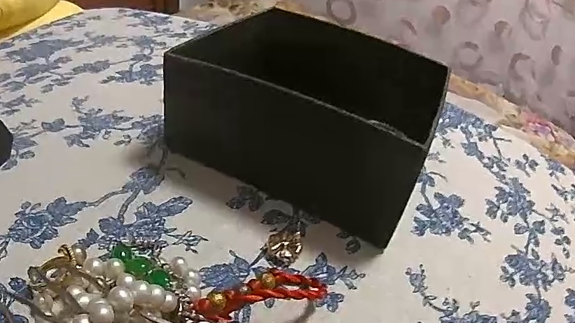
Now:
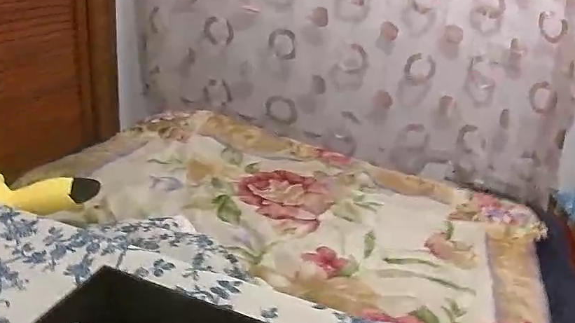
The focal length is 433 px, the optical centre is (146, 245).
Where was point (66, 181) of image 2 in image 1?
hidden
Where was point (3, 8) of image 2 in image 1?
out of view
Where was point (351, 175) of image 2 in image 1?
hidden
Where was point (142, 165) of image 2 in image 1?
hidden
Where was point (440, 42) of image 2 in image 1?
out of view
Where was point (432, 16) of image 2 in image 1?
out of view
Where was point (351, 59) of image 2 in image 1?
out of view
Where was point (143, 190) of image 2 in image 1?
hidden
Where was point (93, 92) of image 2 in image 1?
out of view
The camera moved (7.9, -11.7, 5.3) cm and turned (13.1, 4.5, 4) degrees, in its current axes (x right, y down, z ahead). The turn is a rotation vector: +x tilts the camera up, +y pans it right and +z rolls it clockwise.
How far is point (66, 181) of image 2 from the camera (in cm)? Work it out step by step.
In image 1: hidden, so can't triangulate
Estimated depth ≈ 74.3 cm
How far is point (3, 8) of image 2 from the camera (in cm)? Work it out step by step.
In image 1: out of view, so can't triangulate
Estimated depth ≈ 92.5 cm
